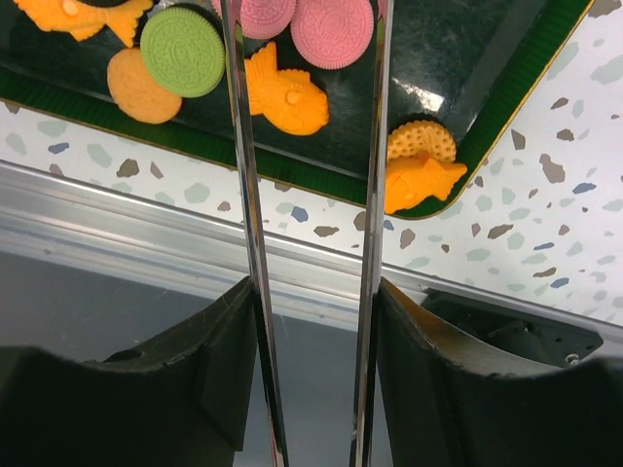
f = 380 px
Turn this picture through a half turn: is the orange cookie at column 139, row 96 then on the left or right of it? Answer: Right.
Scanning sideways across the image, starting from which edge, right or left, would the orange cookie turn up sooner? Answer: Left.
